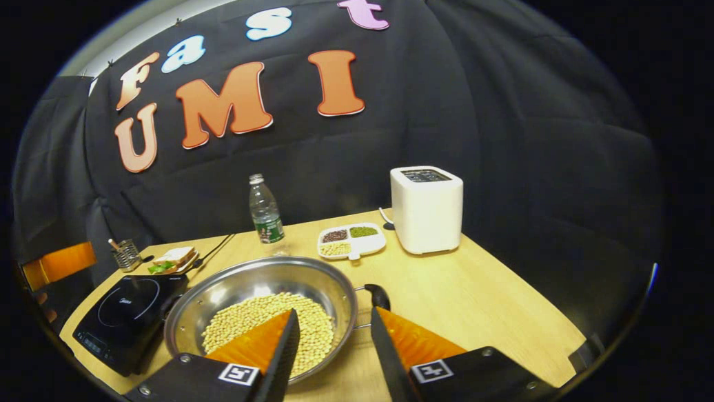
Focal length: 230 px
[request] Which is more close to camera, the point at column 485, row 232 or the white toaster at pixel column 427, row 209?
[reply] The closer one is the white toaster at pixel column 427, row 209.
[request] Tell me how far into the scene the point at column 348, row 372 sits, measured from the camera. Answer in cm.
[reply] It's 18.4 cm away.
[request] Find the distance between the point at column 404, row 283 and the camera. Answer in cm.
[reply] The depth is 36.3 cm.
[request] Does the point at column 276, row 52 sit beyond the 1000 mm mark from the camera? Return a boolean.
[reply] False
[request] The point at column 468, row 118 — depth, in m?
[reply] I'd estimate 0.780 m.
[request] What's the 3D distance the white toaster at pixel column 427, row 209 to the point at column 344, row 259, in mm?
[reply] It comes to 216 mm.
